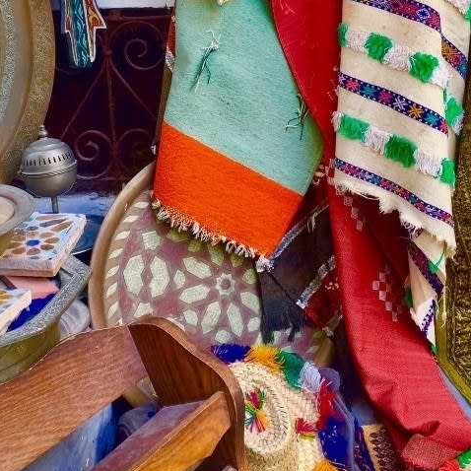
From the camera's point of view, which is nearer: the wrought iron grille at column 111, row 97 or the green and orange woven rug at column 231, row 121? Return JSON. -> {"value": "green and orange woven rug"}
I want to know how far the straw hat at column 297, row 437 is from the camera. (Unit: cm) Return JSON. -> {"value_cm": 190.8}
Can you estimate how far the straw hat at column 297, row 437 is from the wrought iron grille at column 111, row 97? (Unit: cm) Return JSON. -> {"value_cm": 94.8}
